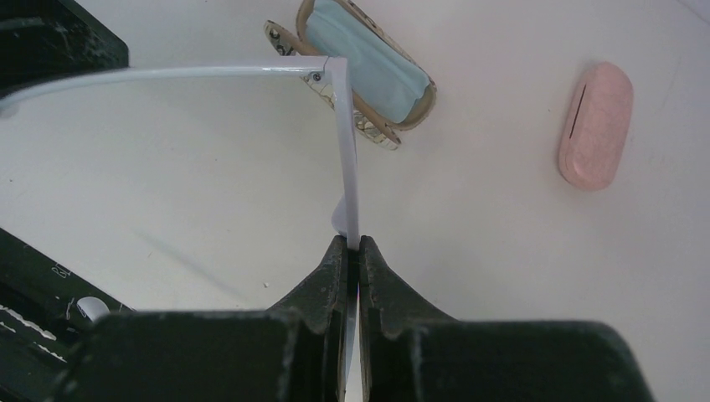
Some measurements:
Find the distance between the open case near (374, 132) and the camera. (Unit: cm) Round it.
30
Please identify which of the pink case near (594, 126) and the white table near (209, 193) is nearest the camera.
white table
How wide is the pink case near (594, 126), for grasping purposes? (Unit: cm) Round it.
6
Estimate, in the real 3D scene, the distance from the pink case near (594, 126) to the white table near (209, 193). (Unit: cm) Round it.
39
